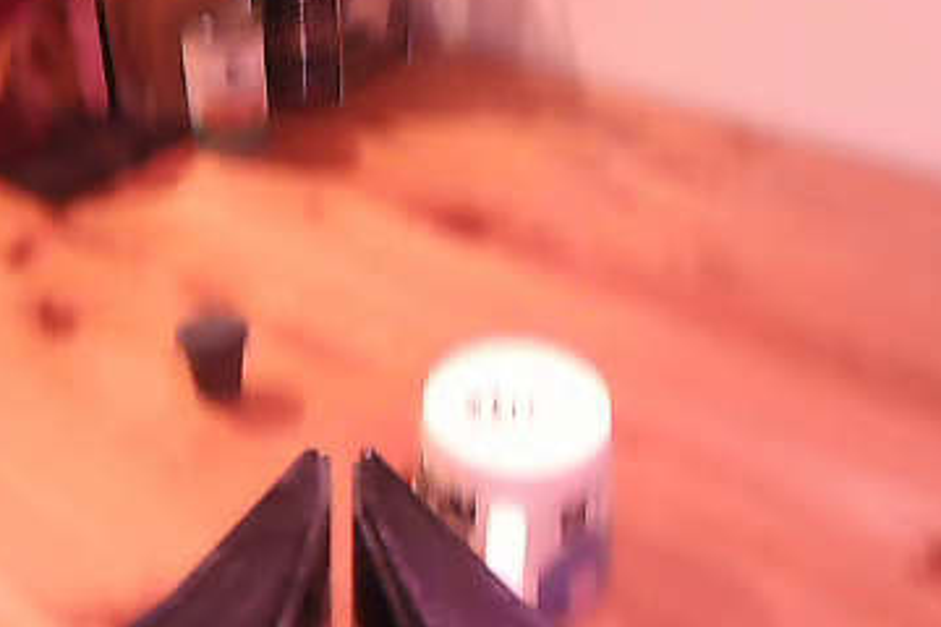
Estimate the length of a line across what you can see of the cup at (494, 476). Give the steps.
Physical span: about 7.0 cm
Edges: (419, 476), (610, 476)
Span in the image = 610 - 419 = 191 px
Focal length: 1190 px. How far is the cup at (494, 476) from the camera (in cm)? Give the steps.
Distance = focal length * physical span / span in the image = 1190 * 7.0 / 191 = 43.6 cm
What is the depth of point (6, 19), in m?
0.775
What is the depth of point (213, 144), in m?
0.786
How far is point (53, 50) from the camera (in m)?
0.849
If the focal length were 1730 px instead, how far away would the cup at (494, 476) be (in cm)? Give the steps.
Distance = focal length * physical span / span in the image = 1730 * 7.0 / 191 = 63.4 cm
